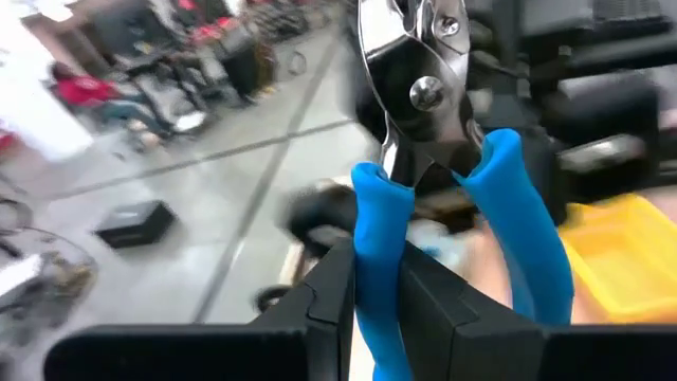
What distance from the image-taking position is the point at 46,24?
383.7cm

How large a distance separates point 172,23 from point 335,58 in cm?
179.7

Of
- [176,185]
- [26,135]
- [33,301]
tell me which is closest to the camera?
[33,301]

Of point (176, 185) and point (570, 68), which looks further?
point (176, 185)

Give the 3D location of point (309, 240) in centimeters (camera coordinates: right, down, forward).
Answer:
(-1.9, 2.8, 20.7)

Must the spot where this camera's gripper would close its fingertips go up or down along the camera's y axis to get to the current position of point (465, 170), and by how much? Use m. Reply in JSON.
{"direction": "up", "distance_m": 0.025}

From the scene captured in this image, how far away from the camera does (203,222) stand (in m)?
2.466

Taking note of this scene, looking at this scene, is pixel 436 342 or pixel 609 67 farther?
pixel 609 67

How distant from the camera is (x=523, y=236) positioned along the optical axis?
87 millimetres

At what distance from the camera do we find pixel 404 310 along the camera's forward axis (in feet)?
0.285

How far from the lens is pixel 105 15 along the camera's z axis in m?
3.080

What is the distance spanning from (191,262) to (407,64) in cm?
234.0

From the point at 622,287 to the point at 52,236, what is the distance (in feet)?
12.014

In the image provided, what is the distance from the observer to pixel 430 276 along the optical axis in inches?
3.07

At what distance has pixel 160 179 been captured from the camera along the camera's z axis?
3.284 meters

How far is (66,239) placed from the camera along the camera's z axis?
287.0 cm

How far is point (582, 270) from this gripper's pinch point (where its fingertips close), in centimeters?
41.9

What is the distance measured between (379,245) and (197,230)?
256.2cm

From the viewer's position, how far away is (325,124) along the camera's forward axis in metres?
2.979

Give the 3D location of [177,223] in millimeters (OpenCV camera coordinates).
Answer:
(-1242, 227, 2581)

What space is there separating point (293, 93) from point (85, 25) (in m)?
2.641

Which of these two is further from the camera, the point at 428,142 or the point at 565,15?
the point at 565,15

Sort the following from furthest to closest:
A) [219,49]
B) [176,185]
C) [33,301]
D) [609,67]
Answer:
1. [219,49]
2. [176,185]
3. [33,301]
4. [609,67]

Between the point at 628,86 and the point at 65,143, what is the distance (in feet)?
18.279

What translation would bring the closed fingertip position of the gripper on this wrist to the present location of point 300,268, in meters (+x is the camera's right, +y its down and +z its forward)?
(-0.081, 0.111, 0.492)

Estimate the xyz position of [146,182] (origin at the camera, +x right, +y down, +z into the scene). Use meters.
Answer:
(-1.914, -0.110, 3.344)

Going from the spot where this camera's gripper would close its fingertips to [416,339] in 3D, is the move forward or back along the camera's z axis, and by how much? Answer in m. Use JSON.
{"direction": "back", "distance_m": 0.031}
